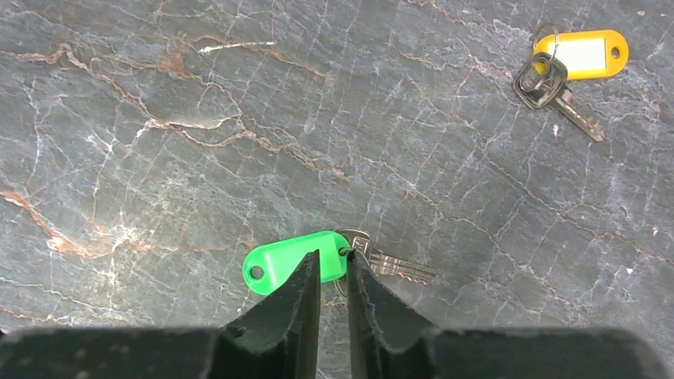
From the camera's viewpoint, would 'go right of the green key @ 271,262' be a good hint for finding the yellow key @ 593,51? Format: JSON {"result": "yes"}
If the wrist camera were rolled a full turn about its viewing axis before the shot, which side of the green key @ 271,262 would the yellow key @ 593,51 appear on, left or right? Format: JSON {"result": "right"}
